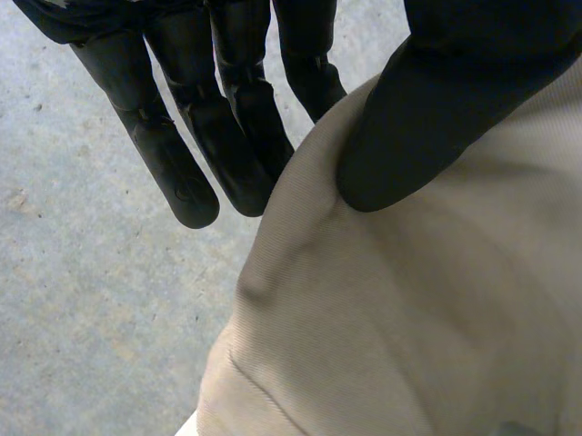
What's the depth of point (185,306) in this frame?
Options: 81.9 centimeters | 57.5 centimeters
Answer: 57.5 centimeters
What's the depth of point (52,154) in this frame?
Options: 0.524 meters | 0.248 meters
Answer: 0.524 meters
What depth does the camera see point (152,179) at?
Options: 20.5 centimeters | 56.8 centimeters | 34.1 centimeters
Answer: 56.8 centimeters
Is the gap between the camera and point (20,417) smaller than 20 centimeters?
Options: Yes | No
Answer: No
